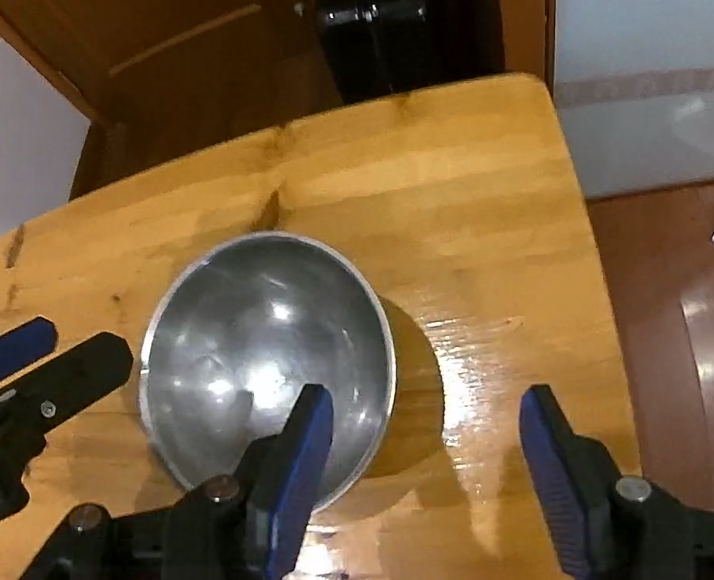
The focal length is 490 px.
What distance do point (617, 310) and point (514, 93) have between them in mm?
703

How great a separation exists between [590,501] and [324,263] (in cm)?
13.0

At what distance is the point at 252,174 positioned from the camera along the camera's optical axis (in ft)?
0.920

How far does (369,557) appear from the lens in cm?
19.3

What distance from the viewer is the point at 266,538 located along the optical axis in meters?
0.074

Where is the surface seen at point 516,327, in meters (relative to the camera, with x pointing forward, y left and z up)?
(0.204, -0.070, -0.017)

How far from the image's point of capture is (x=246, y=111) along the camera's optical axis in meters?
1.235

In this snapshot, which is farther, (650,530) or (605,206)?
(605,206)

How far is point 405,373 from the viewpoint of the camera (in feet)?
0.702

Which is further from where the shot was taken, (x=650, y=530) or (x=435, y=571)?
(x=435, y=571)

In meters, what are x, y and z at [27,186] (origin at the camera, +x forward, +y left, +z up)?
(1.125, 0.960, 0.278)

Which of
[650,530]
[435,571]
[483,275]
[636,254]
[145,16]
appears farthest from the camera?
[145,16]

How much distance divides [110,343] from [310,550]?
5.12 inches

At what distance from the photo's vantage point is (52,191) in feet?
4.007

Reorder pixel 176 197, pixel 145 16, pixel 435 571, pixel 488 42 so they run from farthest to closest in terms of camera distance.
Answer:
pixel 145 16
pixel 488 42
pixel 176 197
pixel 435 571

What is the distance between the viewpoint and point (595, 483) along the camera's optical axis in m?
0.075

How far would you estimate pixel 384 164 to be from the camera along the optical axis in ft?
0.827

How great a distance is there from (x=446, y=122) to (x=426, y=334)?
0.385ft

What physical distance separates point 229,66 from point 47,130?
1.999 feet

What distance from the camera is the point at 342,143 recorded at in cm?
26.6

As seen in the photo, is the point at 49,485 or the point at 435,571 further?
the point at 49,485

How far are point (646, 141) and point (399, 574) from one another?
78.0 centimetres

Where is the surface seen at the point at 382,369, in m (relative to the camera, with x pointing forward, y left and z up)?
(0.160, -0.008, -0.027)
